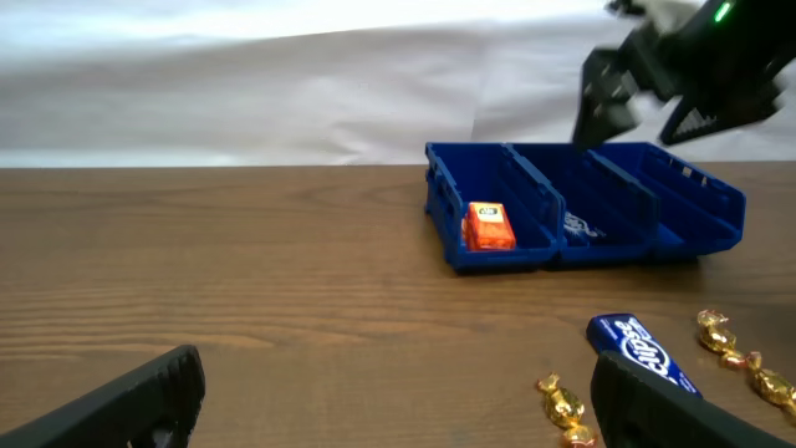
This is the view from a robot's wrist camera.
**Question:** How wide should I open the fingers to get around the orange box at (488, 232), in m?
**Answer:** 0.045 m.

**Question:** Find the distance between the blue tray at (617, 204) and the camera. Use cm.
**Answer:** 42.8 cm.

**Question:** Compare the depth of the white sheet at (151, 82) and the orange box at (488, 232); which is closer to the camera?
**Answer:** The orange box.

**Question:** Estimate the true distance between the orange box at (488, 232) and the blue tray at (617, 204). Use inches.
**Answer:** 6.1 in.

